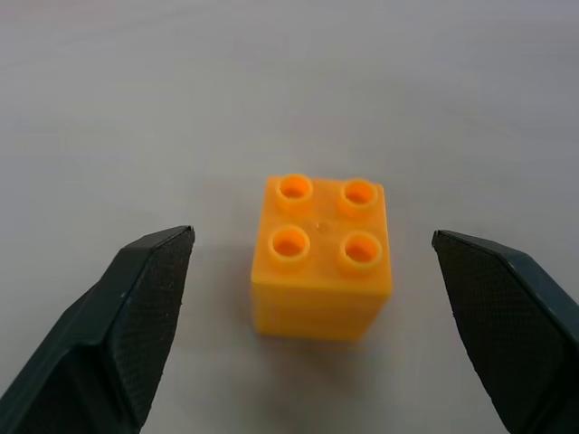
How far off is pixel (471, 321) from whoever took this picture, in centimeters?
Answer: 8.0 centimeters from the camera.
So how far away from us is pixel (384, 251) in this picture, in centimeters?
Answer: About 8.7 centimeters.
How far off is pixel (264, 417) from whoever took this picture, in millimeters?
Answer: The depth is 90 millimeters.
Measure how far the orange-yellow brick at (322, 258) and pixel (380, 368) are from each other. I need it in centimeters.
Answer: approx 3.6 centimeters
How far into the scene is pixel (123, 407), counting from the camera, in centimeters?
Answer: That's 6.1 centimeters.
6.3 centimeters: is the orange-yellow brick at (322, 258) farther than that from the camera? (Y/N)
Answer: Y
